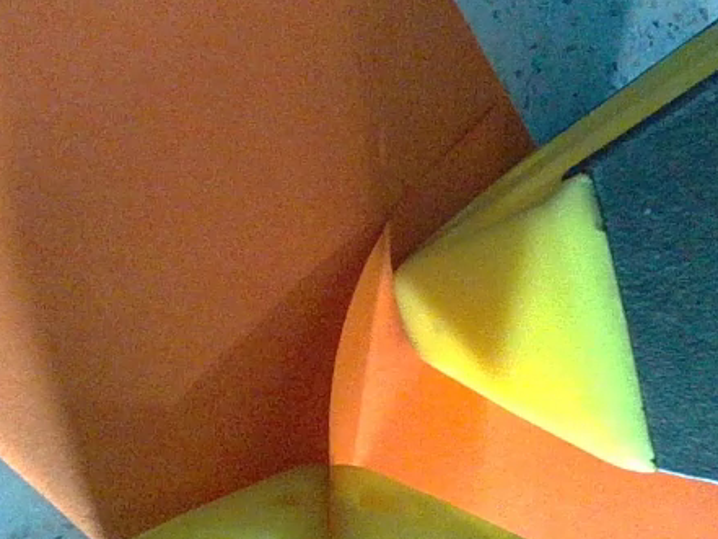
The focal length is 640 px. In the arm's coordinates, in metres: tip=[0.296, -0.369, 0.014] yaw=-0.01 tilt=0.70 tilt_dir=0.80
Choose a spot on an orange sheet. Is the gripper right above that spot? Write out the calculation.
Orange sheet: at (652, 534)
Going straight down, the gripper lands at: (321, 497)
Offset right in the picture ≈ 0.079 m
Offset up in the picture ≈ -0.021 m
Picture right, in the arm's axes = (cos(yaw), sin(yaw)) = (cos(-0.01), sin(-0.01)) = (1.000, -0.010)
Picture up, in the arm's axes = (-sin(yaw), cos(yaw)) = (0.010, 1.000)
Move = offset right × picture right + offset up × picture up = 0.079 × (1.000, -0.010) + (-0.021) × (0.010, 1.000) = (0.079, -0.022) m
New position = tip + move = (0.296, -0.369) + (0.079, -0.022) = (0.375, -0.391) m
Distance to move = √(0.079² + (-0.022)²) = 0.082 m
Lined up (within 0.02 m)? 0.082 ≥ 0.02, so no
